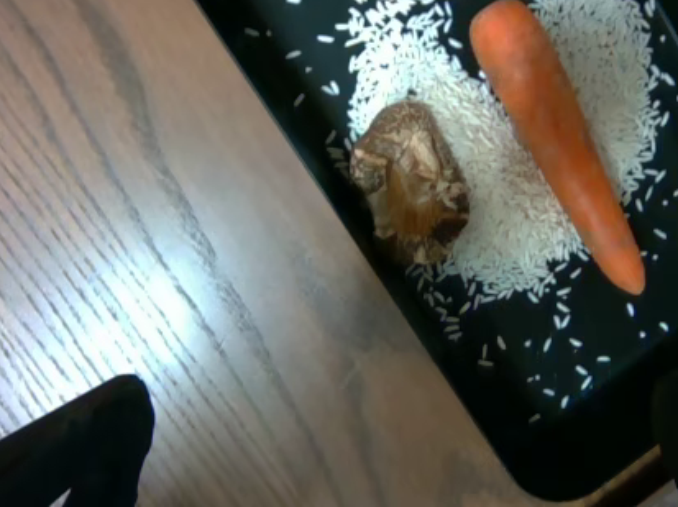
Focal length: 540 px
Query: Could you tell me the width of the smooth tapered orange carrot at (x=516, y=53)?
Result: 2.4 cm.
